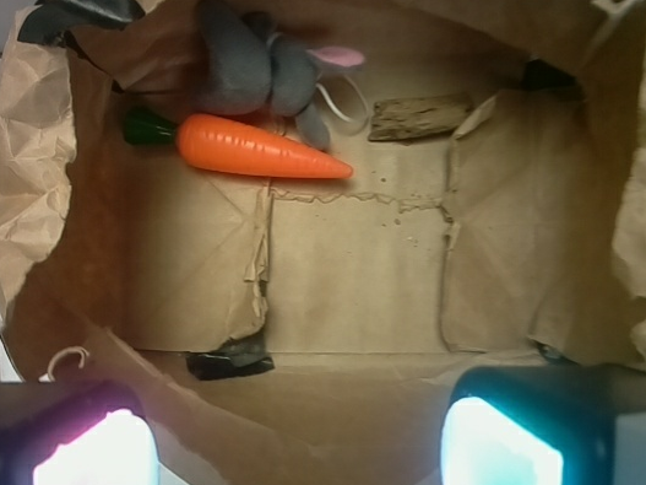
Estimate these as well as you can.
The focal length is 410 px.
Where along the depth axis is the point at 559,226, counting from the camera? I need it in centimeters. 22.9 centimeters
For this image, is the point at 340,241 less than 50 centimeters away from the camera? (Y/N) Y
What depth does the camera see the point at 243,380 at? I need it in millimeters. 211 millimeters
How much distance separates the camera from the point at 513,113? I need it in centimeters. 22.6 centimeters
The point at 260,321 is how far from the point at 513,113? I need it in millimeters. 177 millimeters
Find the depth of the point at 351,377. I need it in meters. 0.221 meters
